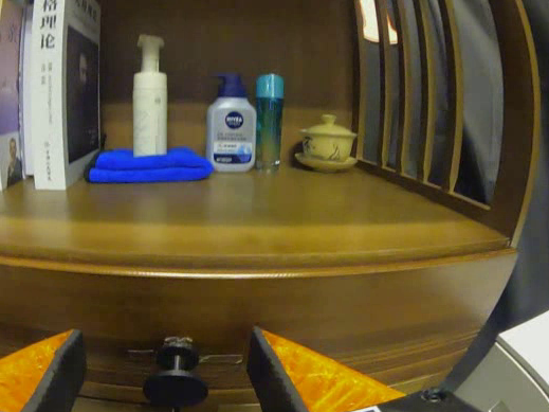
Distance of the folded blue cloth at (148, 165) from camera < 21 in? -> yep
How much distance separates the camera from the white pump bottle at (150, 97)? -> 37.7 cm
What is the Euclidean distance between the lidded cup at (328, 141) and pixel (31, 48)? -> 37.0 cm
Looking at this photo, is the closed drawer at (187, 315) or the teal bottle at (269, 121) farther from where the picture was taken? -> the teal bottle
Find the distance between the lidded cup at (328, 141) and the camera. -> 44.6 cm
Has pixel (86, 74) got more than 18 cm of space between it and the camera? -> yep
